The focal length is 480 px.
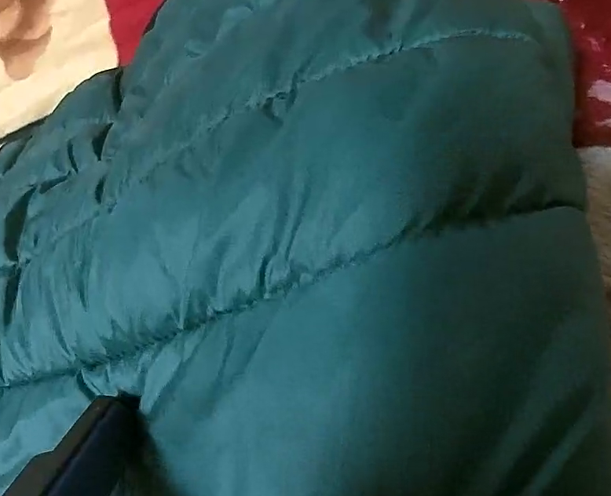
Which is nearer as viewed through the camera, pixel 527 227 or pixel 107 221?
pixel 527 227

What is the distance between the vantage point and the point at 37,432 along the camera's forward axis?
0.108m

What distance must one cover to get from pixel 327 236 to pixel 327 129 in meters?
0.021

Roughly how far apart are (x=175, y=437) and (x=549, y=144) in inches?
3.59

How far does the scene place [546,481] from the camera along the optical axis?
0.193ft

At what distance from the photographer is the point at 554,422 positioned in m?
0.061

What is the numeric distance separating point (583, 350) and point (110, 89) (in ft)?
0.710

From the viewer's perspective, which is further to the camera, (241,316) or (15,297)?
(15,297)

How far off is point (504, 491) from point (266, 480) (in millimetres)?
38

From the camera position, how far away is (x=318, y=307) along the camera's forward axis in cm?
7.9

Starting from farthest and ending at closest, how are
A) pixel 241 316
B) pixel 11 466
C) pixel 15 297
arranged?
pixel 15 297, pixel 11 466, pixel 241 316

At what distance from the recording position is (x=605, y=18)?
7.04 inches

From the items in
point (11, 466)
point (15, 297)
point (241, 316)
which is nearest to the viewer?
point (241, 316)

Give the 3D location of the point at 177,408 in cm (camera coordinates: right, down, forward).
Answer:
(-2.6, 3.2, 9.1)

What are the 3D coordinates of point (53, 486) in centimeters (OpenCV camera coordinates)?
(-4.6, 4.2, 7.1)

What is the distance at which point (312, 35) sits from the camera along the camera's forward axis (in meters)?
0.102

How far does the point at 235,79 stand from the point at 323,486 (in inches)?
3.50

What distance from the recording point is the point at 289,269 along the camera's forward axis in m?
0.084

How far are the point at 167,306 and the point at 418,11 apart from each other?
8.3 centimetres

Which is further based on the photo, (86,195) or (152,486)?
(86,195)

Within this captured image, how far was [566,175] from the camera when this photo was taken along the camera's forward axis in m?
0.079

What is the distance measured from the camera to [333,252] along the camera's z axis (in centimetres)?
8.0

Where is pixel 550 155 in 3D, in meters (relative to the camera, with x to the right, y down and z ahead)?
(0.044, -0.017, 0.079)
